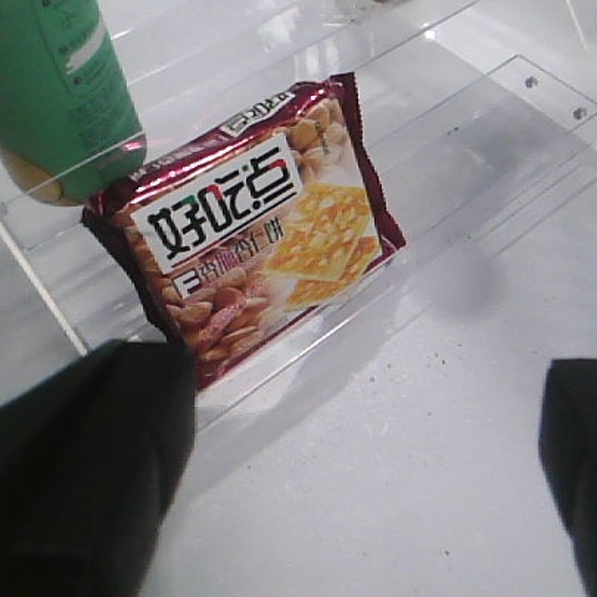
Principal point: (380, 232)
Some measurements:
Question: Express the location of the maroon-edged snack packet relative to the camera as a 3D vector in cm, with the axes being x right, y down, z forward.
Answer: -6.6, -0.2, 34.5

